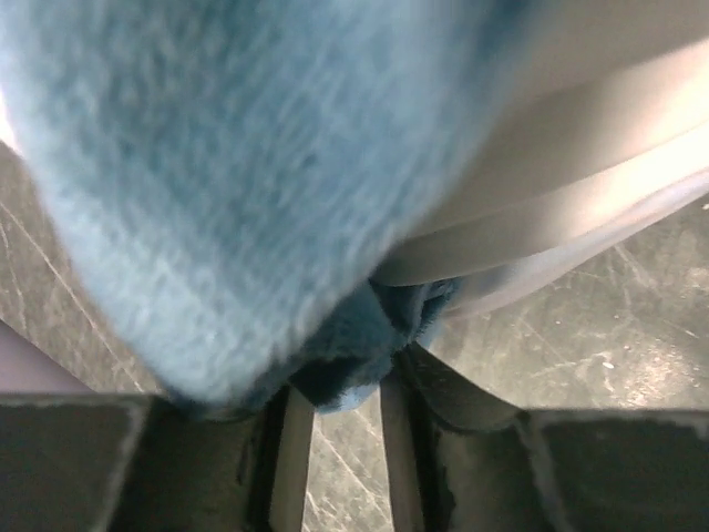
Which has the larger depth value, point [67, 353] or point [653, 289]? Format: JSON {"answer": "point [67, 353]"}
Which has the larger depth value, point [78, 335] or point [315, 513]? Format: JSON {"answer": "point [78, 335]"}
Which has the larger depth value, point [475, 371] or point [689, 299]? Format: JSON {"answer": "point [475, 371]"}
